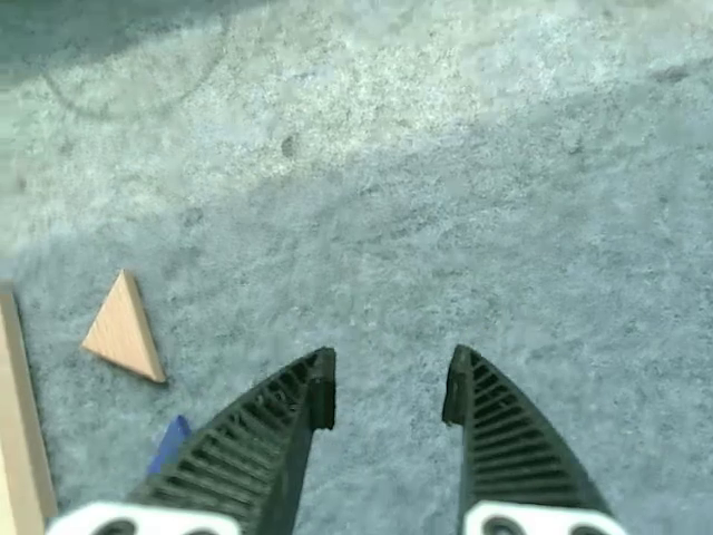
- Tell me the distance from the viewpoint to the carpet at (x=447, y=168). (in metres)
- 0.203 m
- What distance separates the surface at (x=450, y=457) from the camera? (in metres)
- 0.172 m
- Work out how far the surface at (x=217, y=498) is from the camera's viewpoint. (in metres)
- 0.079 m
- Camera-to-pale wooden triangle at (x=121, y=329) range? (in metres)
- 0.188 m
- how far away is the surface at (x=626, y=51) from the camera in this shot
(in metres)
- 0.211 m
- Work out which of the surface at (x=614, y=33) and the surface at (x=466, y=305) is closer to the camera.
- the surface at (x=466, y=305)
- Quick sanity check: the surface at (x=605, y=315) more than 0.08 m out from the camera?
- yep
